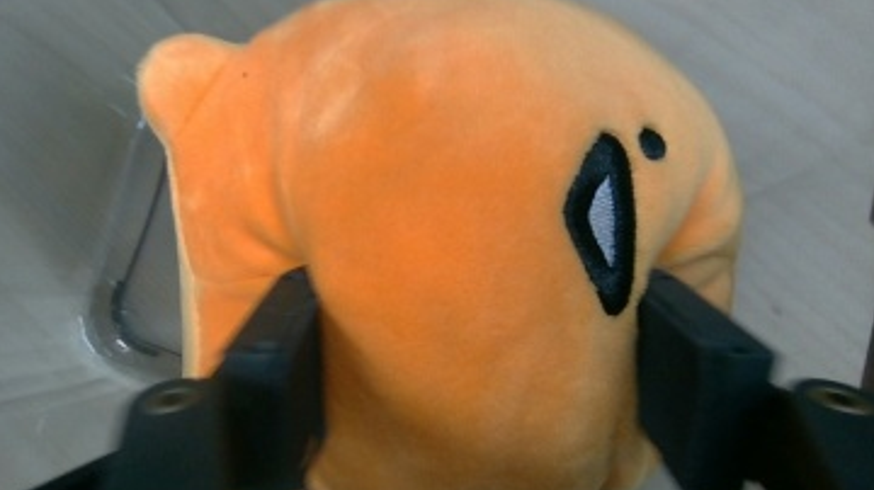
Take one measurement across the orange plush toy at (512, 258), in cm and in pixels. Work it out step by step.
Real size ≈ 11.0 cm
Edge pixels: (185, 314), (738, 220)
Apparent size = √((738 - 185)² + (314 - 220)²) = 561 px
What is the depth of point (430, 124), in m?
0.080
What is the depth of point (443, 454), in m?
0.085
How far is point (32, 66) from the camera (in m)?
0.219
